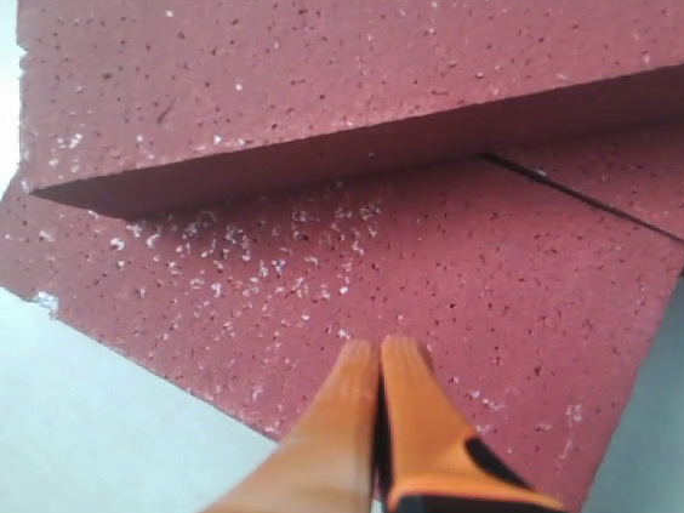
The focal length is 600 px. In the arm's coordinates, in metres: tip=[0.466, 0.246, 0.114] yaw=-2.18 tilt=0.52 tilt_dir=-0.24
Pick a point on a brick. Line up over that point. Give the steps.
Brick: pixel (187, 83)
Going straight down, the gripper lands at: (427, 350)
Error right in the picture ≈ -0.065 m
Error up in the picture ≈ 0.077 m
Picture right, in the arm's axes = (cos(yaw), sin(yaw)) = (cos(-2.18), sin(-2.18)) = (-0.572, -0.820)
Picture up, in the arm's axes = (-sin(yaw), cos(yaw)) = (0.820, -0.572)
Move = error right · picture right + error up · picture up = -0.065 · (-0.572, -0.820) + 0.077 · (0.820, -0.572) = (0.100, 0.009) m
Target = tip + move = (0.466, 0.246) + (0.100, 0.009) = (0.566, 0.255) m
Distance to move = √(0.100² + 0.009²) = 0.100 m
Lined up before the move (within 0.02 m)? 0.100 ≥ 0.02, so no
